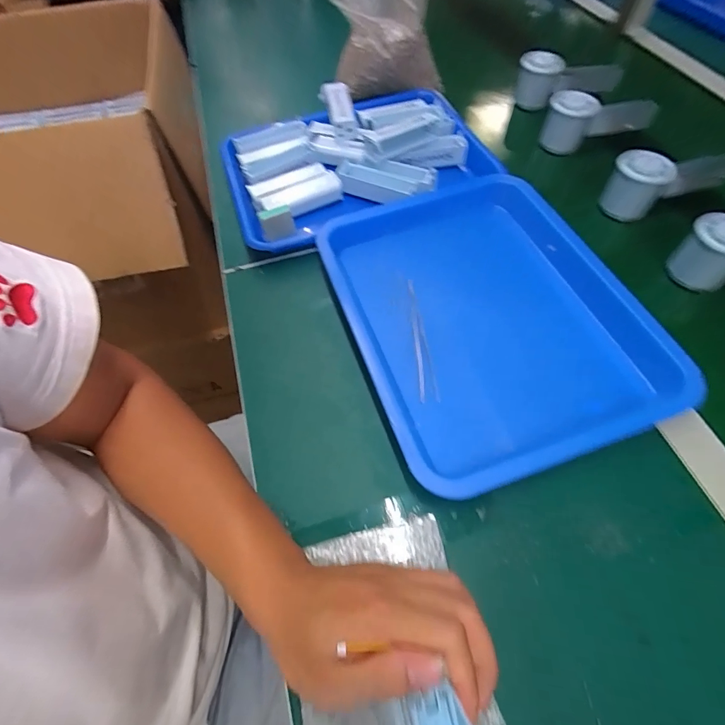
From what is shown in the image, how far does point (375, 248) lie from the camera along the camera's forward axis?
46.2 centimetres

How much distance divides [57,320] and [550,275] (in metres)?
0.450

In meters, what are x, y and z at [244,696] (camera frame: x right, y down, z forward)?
(-0.111, 0.315, 0.368)

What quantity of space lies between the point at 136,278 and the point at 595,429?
558mm

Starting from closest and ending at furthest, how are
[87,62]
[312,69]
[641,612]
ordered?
[641,612]
[87,62]
[312,69]

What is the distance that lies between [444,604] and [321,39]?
89.6 cm

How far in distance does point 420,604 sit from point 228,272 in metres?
0.396

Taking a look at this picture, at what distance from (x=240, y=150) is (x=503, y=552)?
574mm

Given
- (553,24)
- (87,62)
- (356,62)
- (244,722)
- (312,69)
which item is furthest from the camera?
(553,24)

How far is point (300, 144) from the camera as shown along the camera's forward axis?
532mm

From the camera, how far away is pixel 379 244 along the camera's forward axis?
1.513 ft

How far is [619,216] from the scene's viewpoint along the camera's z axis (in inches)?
19.32

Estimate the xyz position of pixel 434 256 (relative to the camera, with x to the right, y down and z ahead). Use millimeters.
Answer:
(86, -125, 460)

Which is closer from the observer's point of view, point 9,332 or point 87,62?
point 9,332

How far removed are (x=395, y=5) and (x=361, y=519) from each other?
73.3cm

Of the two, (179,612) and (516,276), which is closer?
(179,612)

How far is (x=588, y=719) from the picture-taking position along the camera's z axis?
249mm

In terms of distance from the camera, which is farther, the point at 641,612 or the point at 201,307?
the point at 201,307

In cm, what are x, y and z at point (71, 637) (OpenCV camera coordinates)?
(-16.1, 15.2, 21.5)

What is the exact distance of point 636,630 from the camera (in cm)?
27.1

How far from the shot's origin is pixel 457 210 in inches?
17.99

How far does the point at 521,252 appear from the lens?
44.4 cm

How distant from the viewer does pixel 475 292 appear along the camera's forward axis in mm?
451
